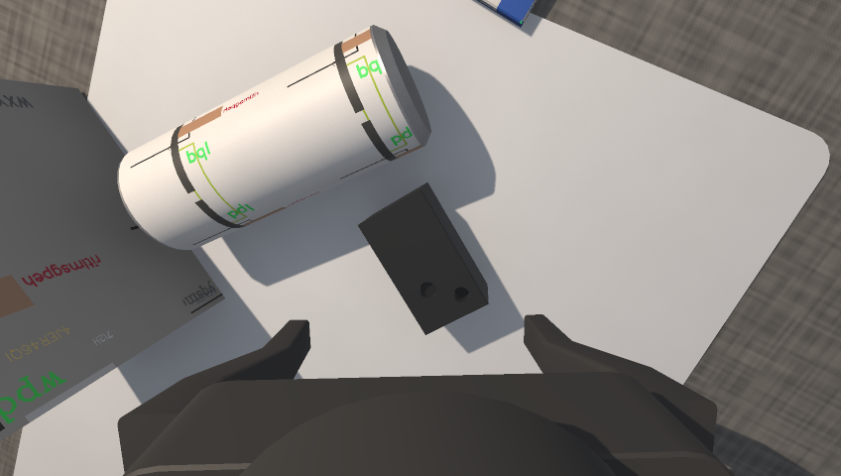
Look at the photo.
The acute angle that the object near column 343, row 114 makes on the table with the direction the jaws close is 23°.
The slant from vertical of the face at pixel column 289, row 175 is 54°.
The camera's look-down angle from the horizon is 75°.
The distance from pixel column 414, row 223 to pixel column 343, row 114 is 5.7 cm.
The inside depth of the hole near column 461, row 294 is 0.7 cm.
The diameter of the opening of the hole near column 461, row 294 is 0.7 cm.
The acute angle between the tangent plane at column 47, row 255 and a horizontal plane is 90°.
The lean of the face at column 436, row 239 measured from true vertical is 90°.
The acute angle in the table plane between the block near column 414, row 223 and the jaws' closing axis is 60°.
